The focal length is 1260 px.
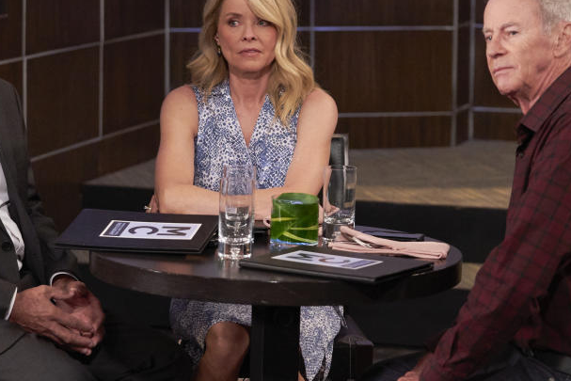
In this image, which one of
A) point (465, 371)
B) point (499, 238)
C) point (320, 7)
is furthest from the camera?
point (320, 7)

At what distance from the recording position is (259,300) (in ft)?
8.30

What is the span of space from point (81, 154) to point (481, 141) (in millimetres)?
2673

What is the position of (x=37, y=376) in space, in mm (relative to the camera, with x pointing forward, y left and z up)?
(2874, 568, -426)

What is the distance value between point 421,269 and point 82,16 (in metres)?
3.41

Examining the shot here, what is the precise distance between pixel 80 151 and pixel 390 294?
133 inches

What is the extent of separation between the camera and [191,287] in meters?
2.55

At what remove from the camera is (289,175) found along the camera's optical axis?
351 cm

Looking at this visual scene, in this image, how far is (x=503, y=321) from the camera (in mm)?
2565

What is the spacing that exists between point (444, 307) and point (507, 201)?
28.1 inches

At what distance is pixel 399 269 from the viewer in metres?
2.59

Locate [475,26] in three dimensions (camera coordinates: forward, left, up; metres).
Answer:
(7.33, -1.10, 0.95)

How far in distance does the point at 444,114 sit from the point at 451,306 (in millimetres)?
2301

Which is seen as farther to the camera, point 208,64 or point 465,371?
point 208,64

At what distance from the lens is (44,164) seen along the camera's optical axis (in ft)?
17.7

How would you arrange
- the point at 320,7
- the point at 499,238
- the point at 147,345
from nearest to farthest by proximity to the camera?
the point at 147,345 < the point at 499,238 < the point at 320,7

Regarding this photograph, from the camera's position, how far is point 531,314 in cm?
261

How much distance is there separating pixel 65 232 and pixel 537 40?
112 centimetres

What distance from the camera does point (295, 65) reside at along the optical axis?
364cm

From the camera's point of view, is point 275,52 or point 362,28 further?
point 362,28

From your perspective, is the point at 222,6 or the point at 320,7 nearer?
the point at 222,6

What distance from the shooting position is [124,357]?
10.5 ft

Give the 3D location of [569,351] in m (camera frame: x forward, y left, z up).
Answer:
(2.65, -0.59, -0.33)
